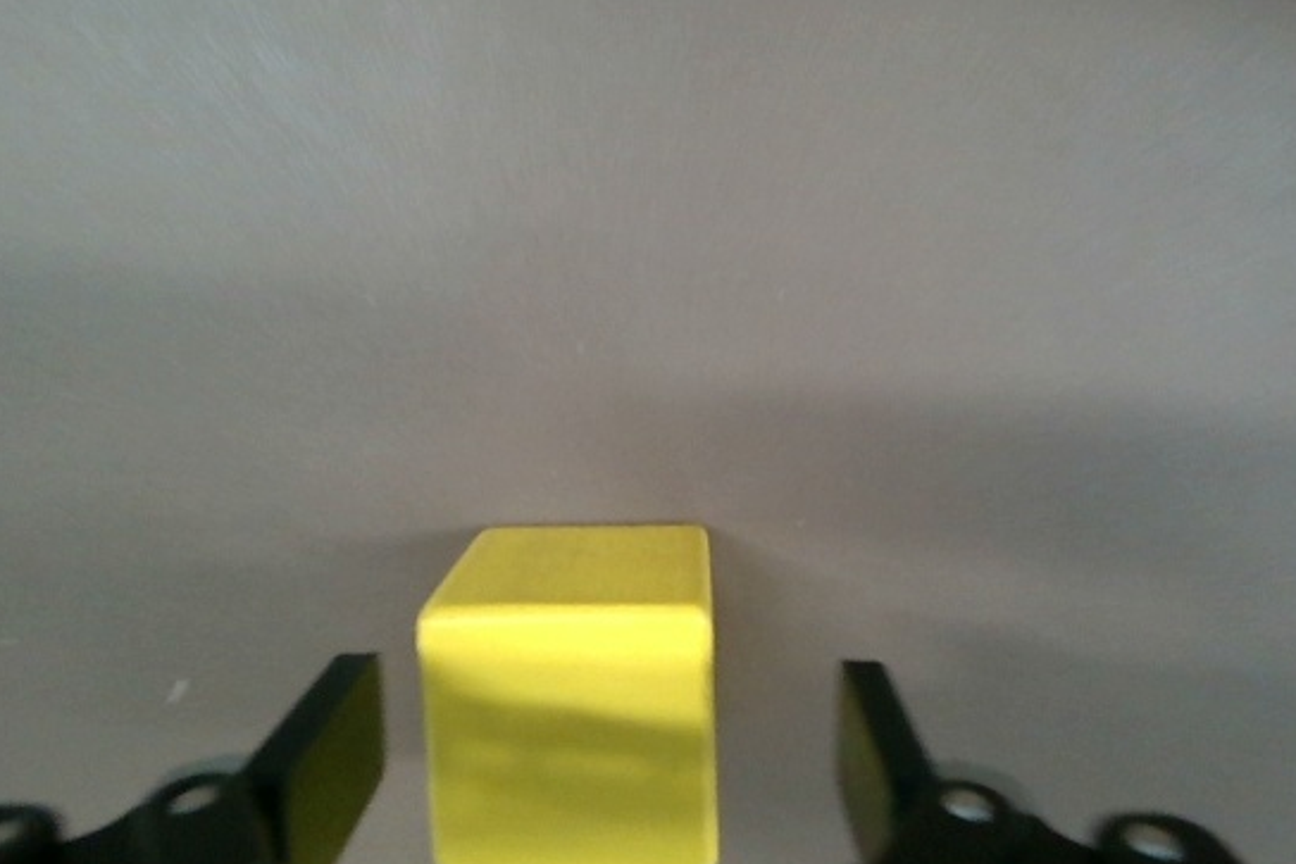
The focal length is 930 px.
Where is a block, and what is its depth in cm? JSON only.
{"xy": [572, 703], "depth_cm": 15.6}
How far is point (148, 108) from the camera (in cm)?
19.3
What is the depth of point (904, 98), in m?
0.19
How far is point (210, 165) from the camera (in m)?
0.19
